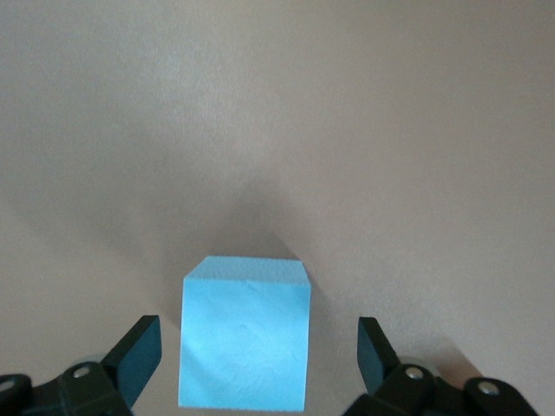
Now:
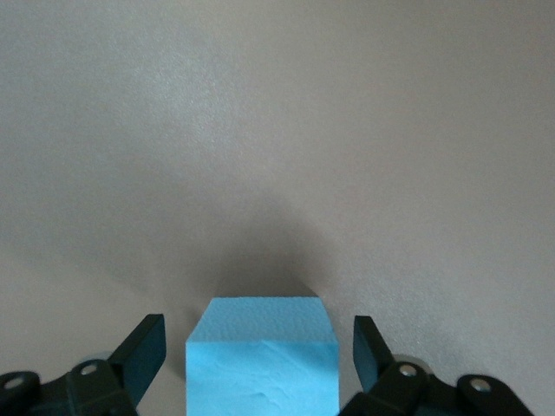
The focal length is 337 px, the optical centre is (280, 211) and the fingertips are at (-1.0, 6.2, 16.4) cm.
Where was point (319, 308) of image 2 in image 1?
[299, 267]
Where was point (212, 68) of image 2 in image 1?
[218, 55]
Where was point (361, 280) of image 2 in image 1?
[338, 247]
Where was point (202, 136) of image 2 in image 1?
[206, 113]
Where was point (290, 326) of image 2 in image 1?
[271, 274]
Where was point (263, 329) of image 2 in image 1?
[249, 275]
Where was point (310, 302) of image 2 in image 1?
[291, 263]
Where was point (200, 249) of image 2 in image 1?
[198, 213]
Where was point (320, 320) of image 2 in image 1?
[298, 273]
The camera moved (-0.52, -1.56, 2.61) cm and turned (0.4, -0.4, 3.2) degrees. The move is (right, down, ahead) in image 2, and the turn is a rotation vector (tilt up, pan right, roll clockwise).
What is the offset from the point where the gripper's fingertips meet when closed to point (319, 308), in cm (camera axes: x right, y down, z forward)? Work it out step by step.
In image 1: (299, 267)
Lens distortion: small
Corrected for the turn = (299, 267) rotated by (-0.4, 0.4, -3.2) degrees = (305, 268)
Parallax in y = 268 - 308 = -40 px
Pixels from centre = 268 - 211 = 57 px
Depth = (focal length * move down - pixels from centre * move ahead) / parallax = (337 * (-1.56) - 57 * 2.61) / (-40) = (-525.72 - 148.77) / (-40) = -674.49 / (-40) = 16.9 cm
Right of the camera = (x - centre x) * depth / focal length = (319 - 280) * 16.9 / 337 = 2.0 cm
Down from the camera = (y - centre y) * depth / focal length = (308 - 211) * 16.9 / 337 = 4.9 cm
Offset = (right, down, depth) - fingertips = (2.0, 4.9, 16.9) - (-1.0, 6.2, 16.4) = (3.0, -1.3, 0.5) cm
Between the fingers? maybe
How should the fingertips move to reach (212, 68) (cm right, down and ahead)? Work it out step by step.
In image 1: (218, 55)
Lens distortion: small
Corrected for the turn = (218, 55) rotated by (-0.4, 0.4, -3.2) degrees = (212, 62)
Parallax in y = 62 - 68 = -6 px, too small to triangulate
Estimated depth ~ 18.1 cm
Right of the camera = (x - centre x) * depth / focal length = (212 - 280) * 18.1 / 337 = -3.7 cm
Down from the camera = (y - centre y) * depth / focal length = (68 - 211) * 18.1 / 337 = -7.7 cm
Offset = (right, down, depth) - fingertips = (-3.7, -7.7, 18.1) - (-1.0, 6.2, 16.4) = (-2.7, -13.9, 1.7) cm
Between the fingers? no
